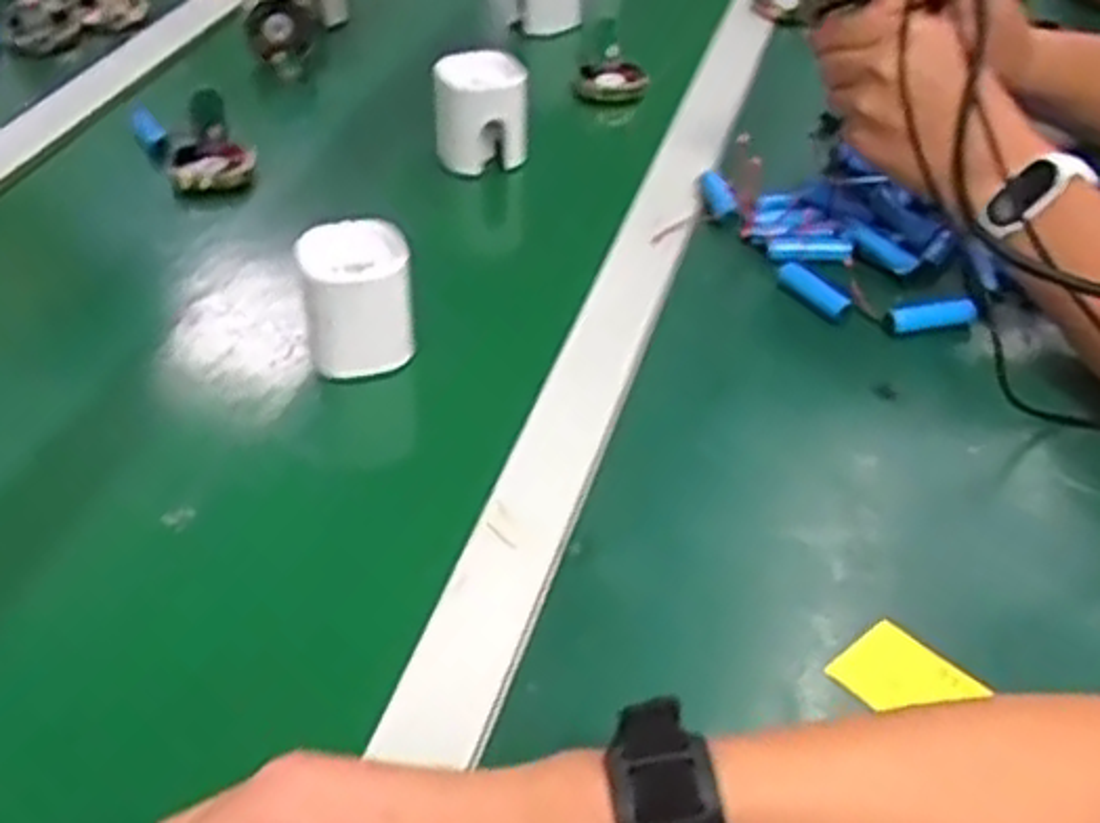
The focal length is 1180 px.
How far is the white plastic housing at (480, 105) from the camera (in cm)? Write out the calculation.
Edge pixels: (479, 49), (479, 175)
Physical size ≈ 8.6 cm
Apparent size = 175 - 49 = 126 px
Depth = focal length * physical size / apparent size = 1180 * 8.6 / 126 = 80.5 cm
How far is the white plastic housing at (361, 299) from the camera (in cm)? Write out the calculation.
Edge pixels: (354, 219), (354, 379)
Physical size ≈ 8.6 cm
Apparent size = 379 - 219 = 160 px
Depth = focal length * physical size / apparent size = 1180 * 8.6 / 160 = 63.4 cm
